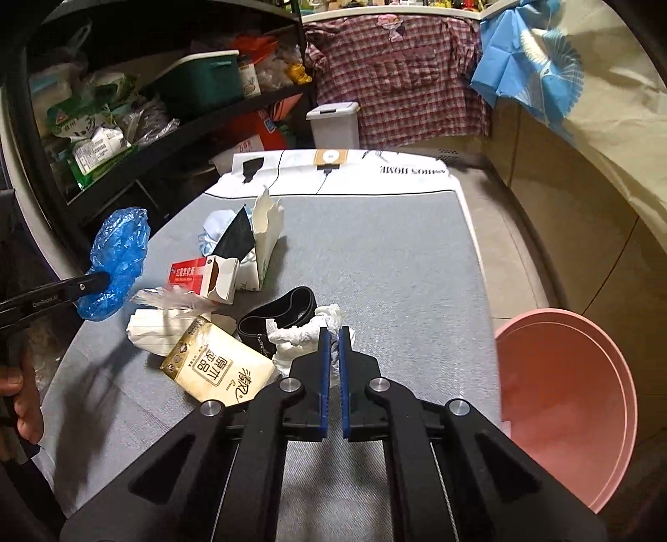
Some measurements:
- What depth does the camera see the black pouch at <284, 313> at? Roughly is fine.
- 19 cm
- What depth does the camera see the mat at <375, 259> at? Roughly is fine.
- 25 cm
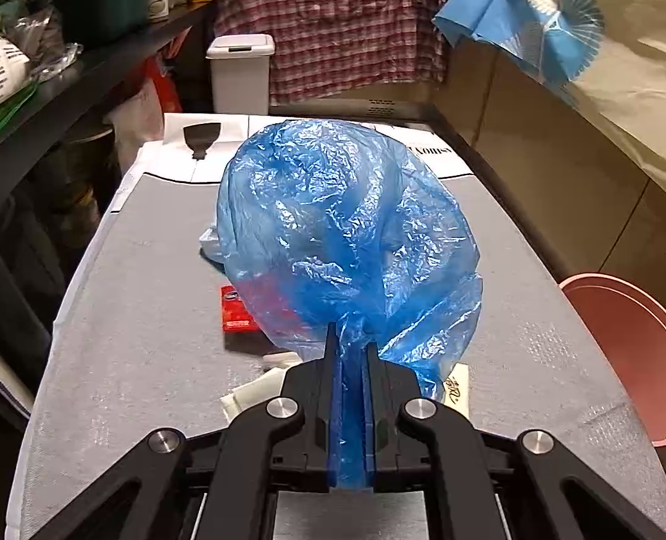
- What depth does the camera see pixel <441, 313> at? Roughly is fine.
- 13 cm
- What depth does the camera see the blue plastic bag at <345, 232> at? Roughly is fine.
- 11 cm
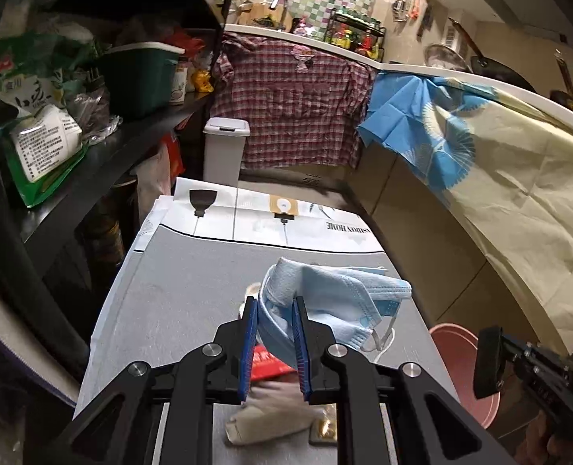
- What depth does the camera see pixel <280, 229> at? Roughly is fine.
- 46 cm
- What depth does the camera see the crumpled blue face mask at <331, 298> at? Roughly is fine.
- 13 cm
